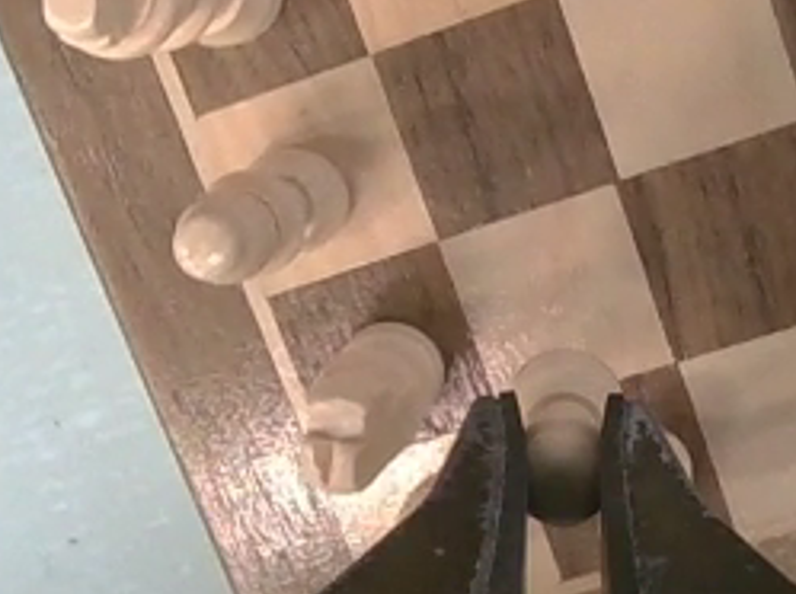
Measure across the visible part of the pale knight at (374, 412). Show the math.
Actual size ≈ 1.7 cm
Opposite edges: (326, 364), (407, 445)
Size in the image = √((407 − 326)² + (445 − 364)²) = 115 px
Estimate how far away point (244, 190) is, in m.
0.168
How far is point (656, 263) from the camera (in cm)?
19.5
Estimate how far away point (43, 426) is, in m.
0.235
